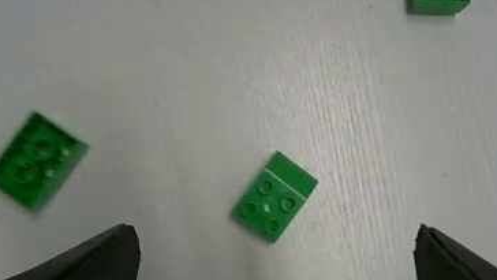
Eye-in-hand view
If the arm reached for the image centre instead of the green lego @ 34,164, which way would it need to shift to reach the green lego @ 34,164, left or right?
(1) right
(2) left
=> (2)
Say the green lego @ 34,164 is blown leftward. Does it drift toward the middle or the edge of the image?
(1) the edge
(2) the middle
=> (1)
